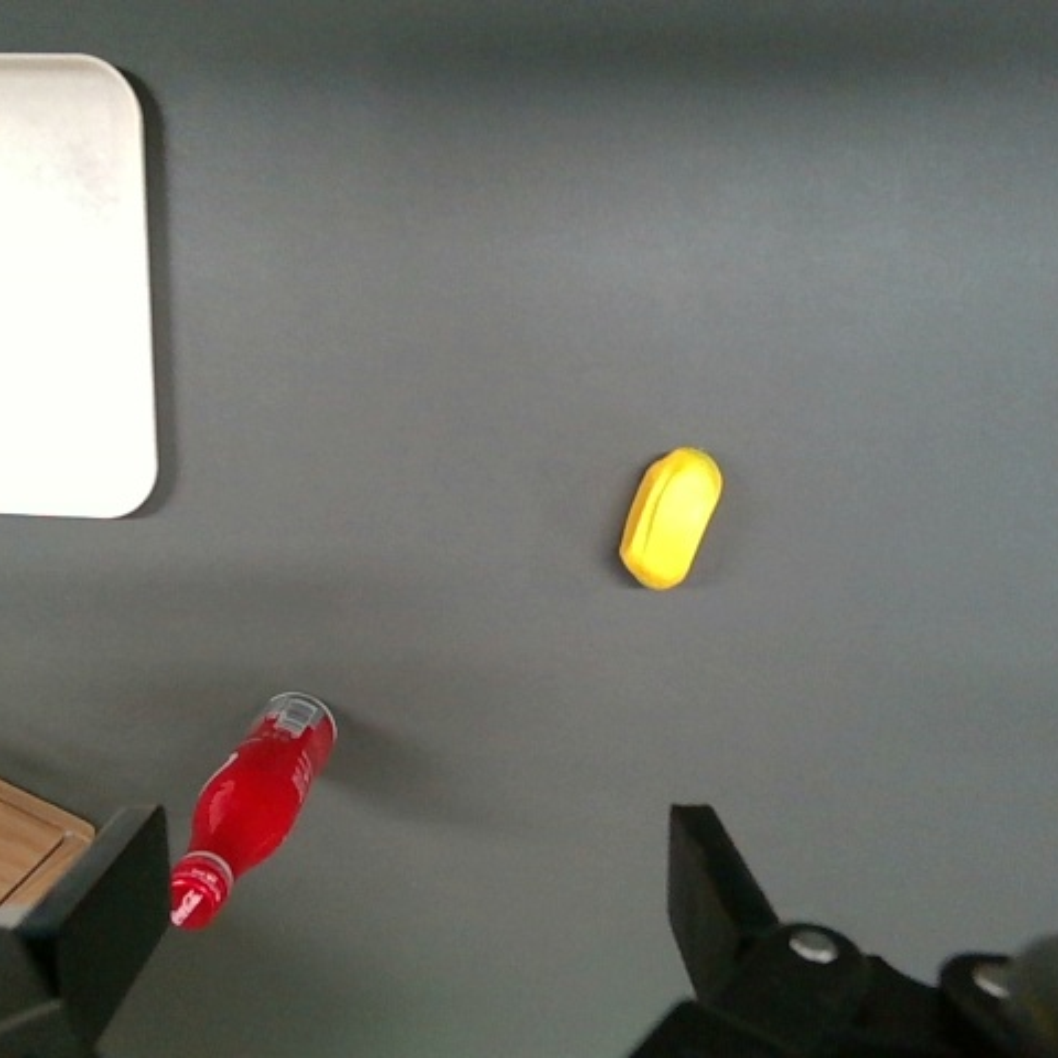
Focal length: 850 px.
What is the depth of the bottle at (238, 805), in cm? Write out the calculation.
True size ≈ 5.2 cm
Opposite edges: (207, 781), (284, 841)
Size in pixels = √((284 - 207)² + (841 - 781)²) = 98 px
Distance = focal length × true size / size in pixels = 850 × 5.2 / 98 = 45.1 cm
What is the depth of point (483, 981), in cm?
59.7
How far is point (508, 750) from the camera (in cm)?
55.8
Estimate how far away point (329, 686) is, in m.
0.556
